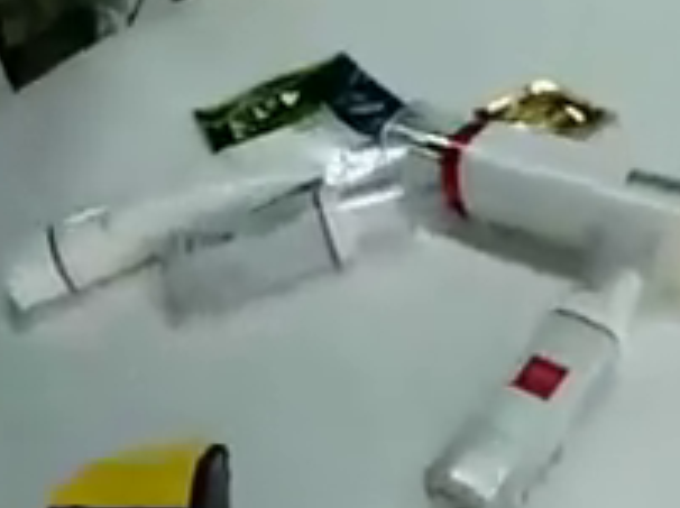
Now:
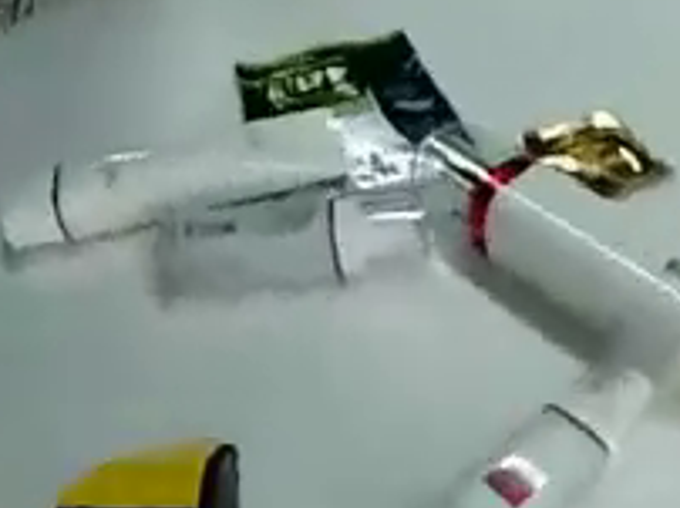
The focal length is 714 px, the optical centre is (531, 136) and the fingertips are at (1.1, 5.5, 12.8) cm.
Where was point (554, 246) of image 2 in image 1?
[525, 185]
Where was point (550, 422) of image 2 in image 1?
[559, 324]
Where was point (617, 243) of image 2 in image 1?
[580, 171]
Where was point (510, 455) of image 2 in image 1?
[532, 357]
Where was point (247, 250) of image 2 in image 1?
[247, 254]
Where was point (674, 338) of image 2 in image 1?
[652, 235]
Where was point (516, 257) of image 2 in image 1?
[492, 206]
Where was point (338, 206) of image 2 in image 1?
[322, 200]
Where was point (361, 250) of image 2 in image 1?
[351, 233]
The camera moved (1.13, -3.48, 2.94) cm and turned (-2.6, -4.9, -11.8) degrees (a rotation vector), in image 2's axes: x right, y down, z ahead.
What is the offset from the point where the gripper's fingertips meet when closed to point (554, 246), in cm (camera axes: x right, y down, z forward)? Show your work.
Match in image 1: (525, 185)
Lens distortion: small
Corrected for the turn = (525, 185) rotated by (2.6, 4.9, 11.8) degrees = (579, 157)
Parallax in y = 157 - 246 = -89 px
Pixels from centre = 157 - 136 = 21 px
Depth = (focal length · move down - pixels from centre · move ahead) / parallax = (714 · (-3.48) - 21 · 2.94) / (-89) = (-2484.72 - 61.74) / (-89) = -2546.46 / (-89) = 28.6 cm
Right of the camera = (x - centre x) · depth / focal length = (554 - 531) · 28.6 / 714 = 0.9 cm
Down from the camera = (y - centre y) · depth / focal length = (246 - 136) · 28.6 / 714 = 4.4 cm
Offset = (right, down, depth) - fingertips = (0.9, 4.4, 28.6) - (1.1, 5.5, 12.8) = (-0.2, -1.1, 15.8) cm
If I closed now, would that point be between the fingertips? no
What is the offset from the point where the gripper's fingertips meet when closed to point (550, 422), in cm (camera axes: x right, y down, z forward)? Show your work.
Match in image 1: (559, 324)
Lens distortion: too large to triangulate
Depth by eye ≈ 22.3 cm
Right of the camera ≈ 0.6 cm
Down from the camera ≈ 9.5 cm
Offset = (right, down, depth) - fingertips = (0.6, 9.5, 22.3) - (1.1, 5.5, 12.8) = (-0.5, 4.0, 9.5) cm
If I closed now, would that point be between the fingertips? no
